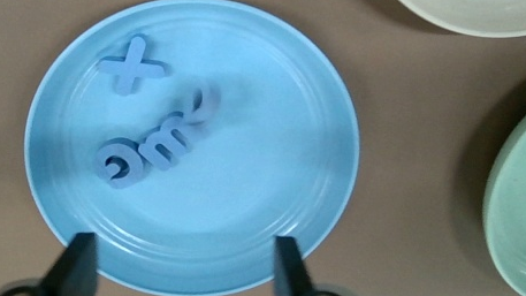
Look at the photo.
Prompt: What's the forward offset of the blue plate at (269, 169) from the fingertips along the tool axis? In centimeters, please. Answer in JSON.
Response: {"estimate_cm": 12.7}

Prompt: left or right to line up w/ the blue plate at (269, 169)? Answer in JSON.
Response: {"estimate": "right"}

